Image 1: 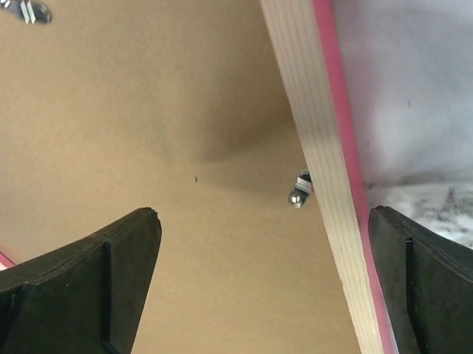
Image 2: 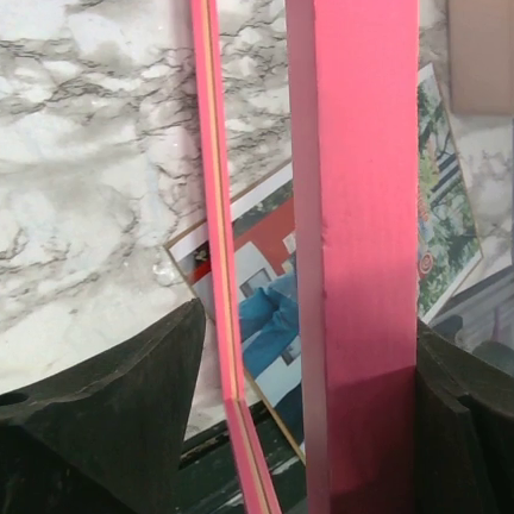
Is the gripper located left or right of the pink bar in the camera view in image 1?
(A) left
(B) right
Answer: A
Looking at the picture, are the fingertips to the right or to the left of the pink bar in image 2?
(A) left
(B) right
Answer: A
